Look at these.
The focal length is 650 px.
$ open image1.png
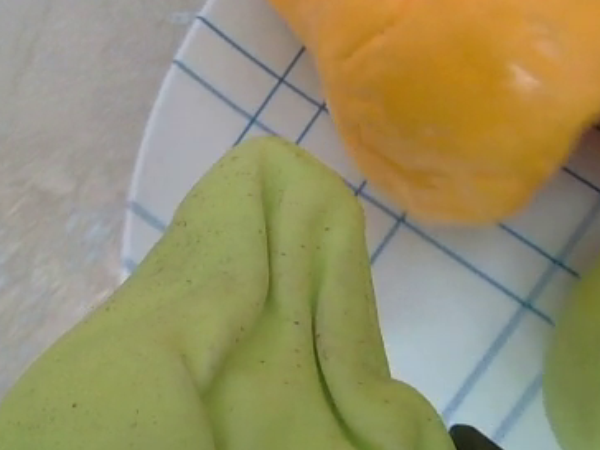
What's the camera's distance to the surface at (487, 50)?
4.0 inches
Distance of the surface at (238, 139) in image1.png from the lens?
6.4 inches
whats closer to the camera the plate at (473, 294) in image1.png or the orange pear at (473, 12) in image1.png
The orange pear
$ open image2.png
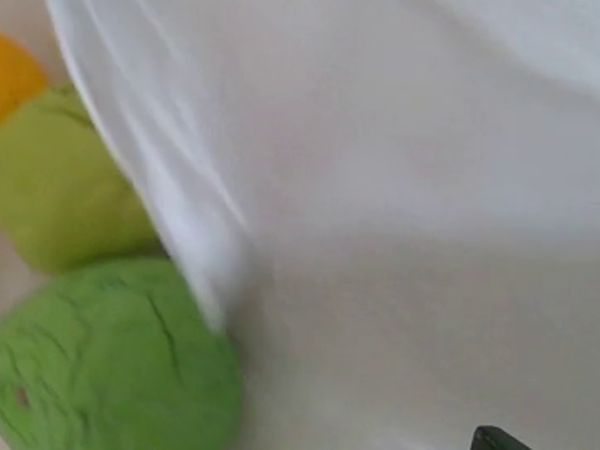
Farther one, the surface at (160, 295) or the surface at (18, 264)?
The surface at (18, 264)
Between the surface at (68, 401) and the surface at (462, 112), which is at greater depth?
The surface at (462, 112)
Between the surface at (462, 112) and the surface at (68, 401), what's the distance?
5.4 inches
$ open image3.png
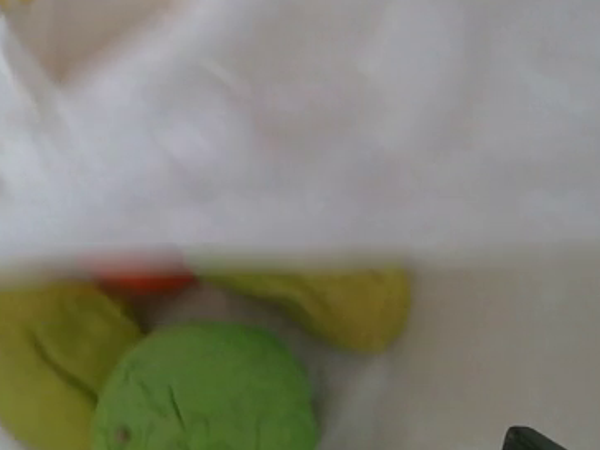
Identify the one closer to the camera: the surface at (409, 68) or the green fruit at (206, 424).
The green fruit at (206, 424)
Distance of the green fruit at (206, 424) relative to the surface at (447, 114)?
5.9 inches
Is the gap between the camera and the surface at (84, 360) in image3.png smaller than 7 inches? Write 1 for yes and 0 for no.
0
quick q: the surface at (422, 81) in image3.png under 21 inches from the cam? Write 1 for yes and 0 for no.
1
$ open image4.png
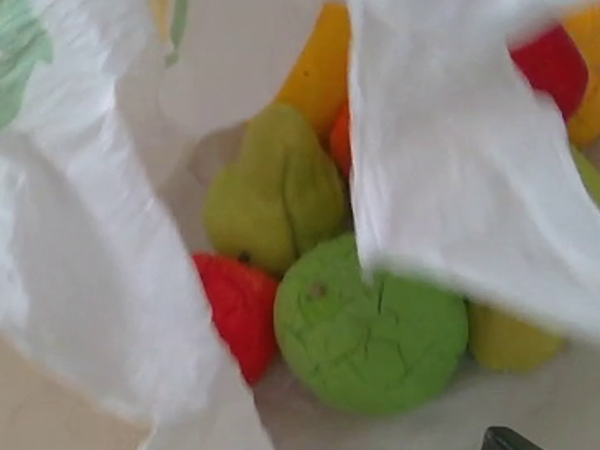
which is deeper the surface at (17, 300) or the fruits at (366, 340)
The fruits at (366, 340)
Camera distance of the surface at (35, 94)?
5.4 inches
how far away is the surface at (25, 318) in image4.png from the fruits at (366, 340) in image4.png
5.1 inches
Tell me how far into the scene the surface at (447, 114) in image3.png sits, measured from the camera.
10.3 inches
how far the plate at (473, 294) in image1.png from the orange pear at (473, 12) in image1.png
3.1 inches
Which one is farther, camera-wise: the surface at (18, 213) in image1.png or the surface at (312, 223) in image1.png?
The surface at (18, 213) in image1.png
